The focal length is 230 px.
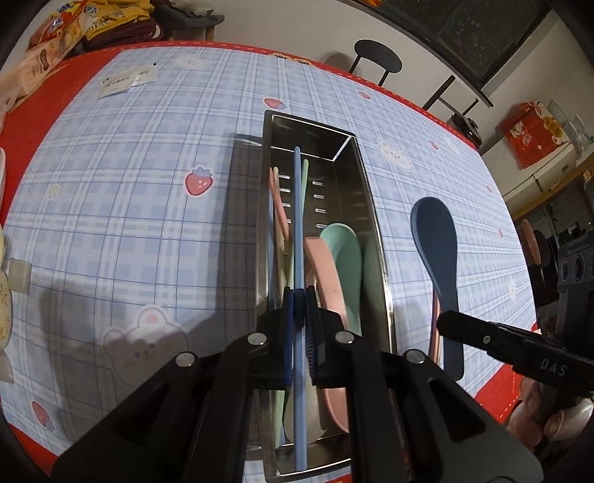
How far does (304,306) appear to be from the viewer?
0.371 ft

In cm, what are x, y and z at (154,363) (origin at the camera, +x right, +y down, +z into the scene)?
(-9.6, 8.4, 11.4)

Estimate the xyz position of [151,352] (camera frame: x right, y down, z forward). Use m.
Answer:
(-0.098, 0.076, 0.117)

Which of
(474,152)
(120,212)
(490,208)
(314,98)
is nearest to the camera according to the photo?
(120,212)

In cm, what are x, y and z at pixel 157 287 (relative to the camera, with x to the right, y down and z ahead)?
(-9.8, 3.4, 13.6)

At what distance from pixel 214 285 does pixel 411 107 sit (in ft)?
1.916

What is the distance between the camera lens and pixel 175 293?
0.459ft

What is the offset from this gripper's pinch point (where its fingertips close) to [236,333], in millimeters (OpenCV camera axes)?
(-41, 30, 14)

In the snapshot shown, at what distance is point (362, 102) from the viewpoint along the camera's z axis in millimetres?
353

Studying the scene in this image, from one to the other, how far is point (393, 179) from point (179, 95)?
29.7 centimetres

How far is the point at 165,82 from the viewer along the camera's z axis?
8.56 inches

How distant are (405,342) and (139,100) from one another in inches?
15.76

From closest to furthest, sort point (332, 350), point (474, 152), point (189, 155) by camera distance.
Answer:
point (332, 350) → point (189, 155) → point (474, 152)

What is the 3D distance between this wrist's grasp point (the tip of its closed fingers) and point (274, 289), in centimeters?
1.6

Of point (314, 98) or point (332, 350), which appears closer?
point (332, 350)

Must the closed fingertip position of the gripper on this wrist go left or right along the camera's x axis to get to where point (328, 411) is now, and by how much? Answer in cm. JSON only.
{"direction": "right", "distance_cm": 2.1}

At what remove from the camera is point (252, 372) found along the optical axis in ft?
0.215

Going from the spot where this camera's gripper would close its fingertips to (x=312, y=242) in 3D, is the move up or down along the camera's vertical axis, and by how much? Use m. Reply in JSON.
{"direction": "up", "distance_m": 0.032}

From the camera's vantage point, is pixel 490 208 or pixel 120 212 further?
pixel 490 208

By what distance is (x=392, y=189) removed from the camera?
0.877 feet

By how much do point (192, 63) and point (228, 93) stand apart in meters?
0.117

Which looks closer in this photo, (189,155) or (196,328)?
(196,328)

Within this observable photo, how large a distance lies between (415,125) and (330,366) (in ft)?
1.675

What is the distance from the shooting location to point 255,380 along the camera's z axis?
6.4 centimetres

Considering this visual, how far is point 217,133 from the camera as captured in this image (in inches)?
8.21

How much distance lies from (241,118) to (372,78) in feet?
3.971

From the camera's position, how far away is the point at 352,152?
209 mm
